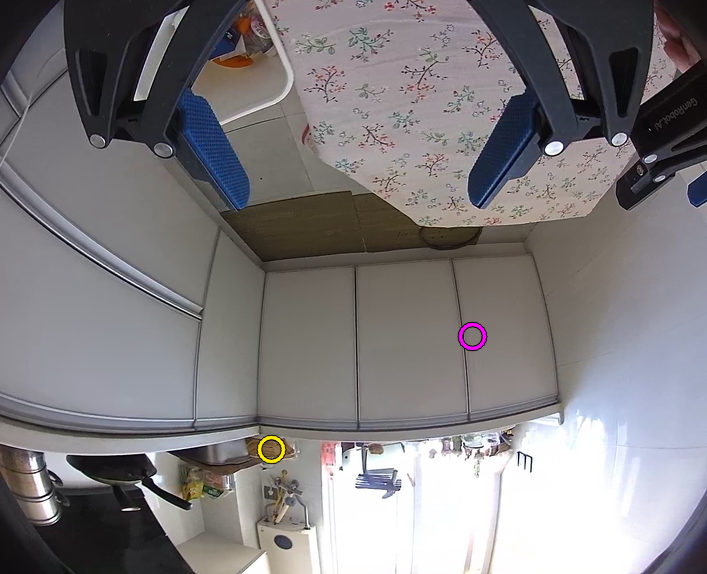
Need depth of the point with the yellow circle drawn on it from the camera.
0.924 m
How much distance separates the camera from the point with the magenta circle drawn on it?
0.950 m
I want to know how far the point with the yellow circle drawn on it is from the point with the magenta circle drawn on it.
0.925 m
